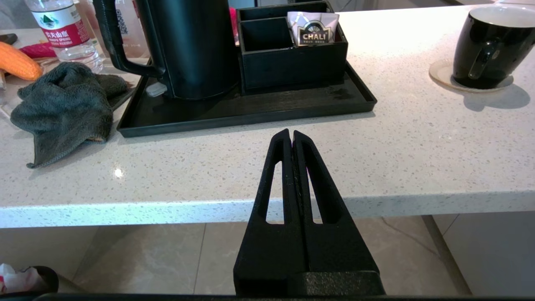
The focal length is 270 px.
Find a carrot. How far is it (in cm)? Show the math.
Location: (16, 62)
Endpoints: (13, 75), (23, 52)
Apparent size = √((23 − 13)² + (75 − 52)²) = 25 px
Physical size ≈ 4.4 cm
Depth = focal length × physical size ÷ apparent size = 270 × 4.4 ÷ 25 = 47.5 cm
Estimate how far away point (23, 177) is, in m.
0.330
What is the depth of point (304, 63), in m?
0.422
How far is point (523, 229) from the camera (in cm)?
68.3
